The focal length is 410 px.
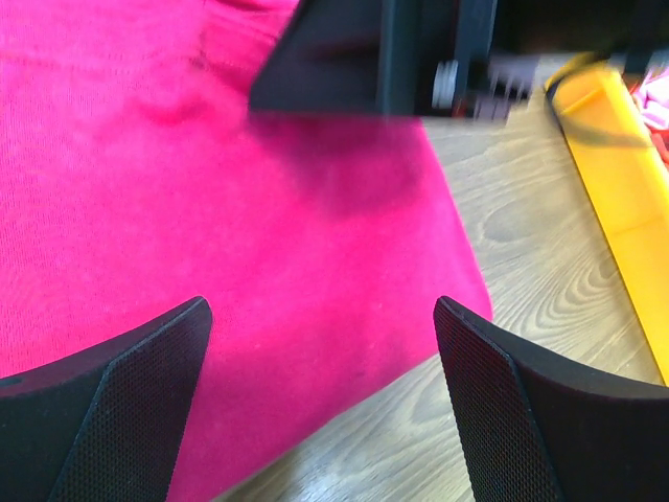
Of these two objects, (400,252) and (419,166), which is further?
(419,166)

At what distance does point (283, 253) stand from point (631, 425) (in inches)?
5.80

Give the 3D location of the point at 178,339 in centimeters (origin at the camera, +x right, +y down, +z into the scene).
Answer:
(-4.7, 2.5, 12.0)

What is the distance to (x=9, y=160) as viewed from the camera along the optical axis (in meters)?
0.14

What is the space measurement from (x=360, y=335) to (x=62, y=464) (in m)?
0.12

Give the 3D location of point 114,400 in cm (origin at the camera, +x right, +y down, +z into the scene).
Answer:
(-4.8, 3.1, 8.7)

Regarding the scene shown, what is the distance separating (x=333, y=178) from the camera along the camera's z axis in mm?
207

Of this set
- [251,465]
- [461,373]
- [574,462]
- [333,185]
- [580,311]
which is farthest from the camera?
[580,311]

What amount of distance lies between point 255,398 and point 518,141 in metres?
0.31

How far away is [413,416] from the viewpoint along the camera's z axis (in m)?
0.20

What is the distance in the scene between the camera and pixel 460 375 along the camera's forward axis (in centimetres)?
12.0

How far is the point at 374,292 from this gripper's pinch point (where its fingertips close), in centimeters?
5.0

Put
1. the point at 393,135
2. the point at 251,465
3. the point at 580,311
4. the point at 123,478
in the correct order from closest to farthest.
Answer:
the point at 123,478 → the point at 251,465 → the point at 393,135 → the point at 580,311

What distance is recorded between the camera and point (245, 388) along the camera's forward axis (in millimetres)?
154

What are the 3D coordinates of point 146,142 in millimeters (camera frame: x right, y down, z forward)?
(-77, -46, 165)

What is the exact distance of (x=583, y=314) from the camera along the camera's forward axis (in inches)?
11.99

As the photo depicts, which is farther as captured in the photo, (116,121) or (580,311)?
(580,311)

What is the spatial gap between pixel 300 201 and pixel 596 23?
0.420ft

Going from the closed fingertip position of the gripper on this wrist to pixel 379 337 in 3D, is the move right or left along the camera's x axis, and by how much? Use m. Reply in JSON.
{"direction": "right", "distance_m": 0.026}

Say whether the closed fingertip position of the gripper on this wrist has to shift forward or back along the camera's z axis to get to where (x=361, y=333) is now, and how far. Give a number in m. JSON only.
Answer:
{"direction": "forward", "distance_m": 0.033}

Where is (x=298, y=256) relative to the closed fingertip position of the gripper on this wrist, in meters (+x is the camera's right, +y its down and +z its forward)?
(-0.011, -0.018, 0.036)

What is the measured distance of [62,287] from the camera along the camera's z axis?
138 mm

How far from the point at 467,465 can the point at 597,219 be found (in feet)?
1.10

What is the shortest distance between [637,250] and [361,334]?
11.35 inches

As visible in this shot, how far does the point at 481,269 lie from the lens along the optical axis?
263mm

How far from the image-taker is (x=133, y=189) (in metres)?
0.16
